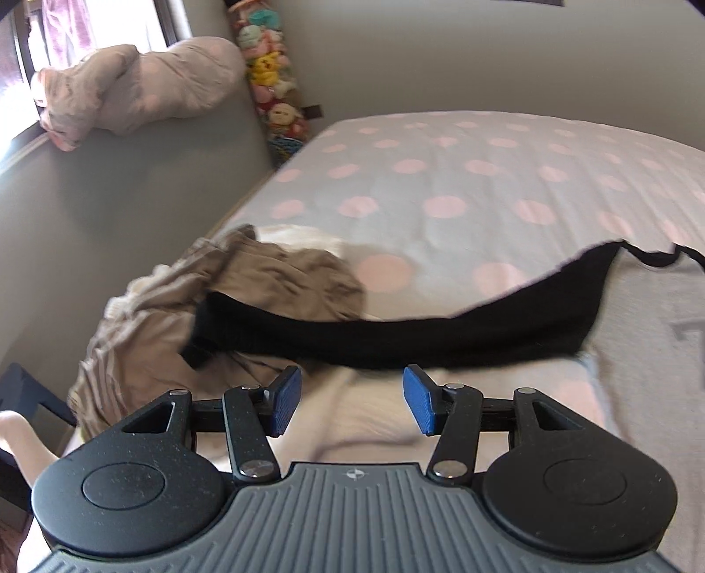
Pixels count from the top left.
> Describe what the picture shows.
A two-fingered gripper with blue tips faces a bed with a polka-dot sheet, where a grey shirt with a black sleeve lies beside crumpled brown and beige fabric, with plush toys in the corner of the room.
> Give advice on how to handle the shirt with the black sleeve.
Pinch the fabric gently and lift it slowly so that it doesn't stretch or snag on the cloth around it.
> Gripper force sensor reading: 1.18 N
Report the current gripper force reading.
The gripper force reading is 1.18 N.
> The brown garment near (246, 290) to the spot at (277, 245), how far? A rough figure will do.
Straight line: 77 millimetres.
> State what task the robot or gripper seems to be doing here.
It seems to be handling or tidying clothes and fabric laid out on a bed.
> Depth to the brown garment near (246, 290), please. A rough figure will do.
Its depth is about 295 millimetres.
